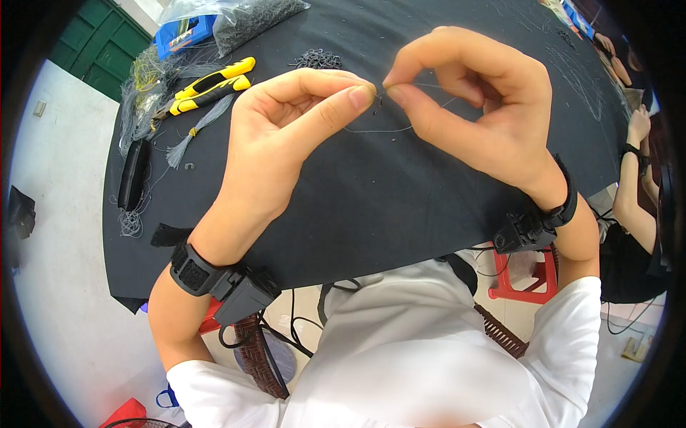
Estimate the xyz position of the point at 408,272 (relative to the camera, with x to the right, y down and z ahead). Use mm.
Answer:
(100, 86, 311)

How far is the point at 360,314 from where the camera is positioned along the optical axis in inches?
11.23

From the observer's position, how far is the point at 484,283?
2.823 feet

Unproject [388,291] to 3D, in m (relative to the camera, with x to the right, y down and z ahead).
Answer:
(0.066, 0.109, 0.295)

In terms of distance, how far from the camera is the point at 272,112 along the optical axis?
0.117m

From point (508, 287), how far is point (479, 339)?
774mm

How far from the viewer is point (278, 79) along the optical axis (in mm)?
105

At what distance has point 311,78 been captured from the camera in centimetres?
10.3

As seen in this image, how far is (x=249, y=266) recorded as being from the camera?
0.606 feet

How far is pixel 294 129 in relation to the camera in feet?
0.320

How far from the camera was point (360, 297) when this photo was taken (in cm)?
30.9

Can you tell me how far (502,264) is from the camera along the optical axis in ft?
2.418

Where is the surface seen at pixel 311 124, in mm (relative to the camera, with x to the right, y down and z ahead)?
(-15, -43, 97)
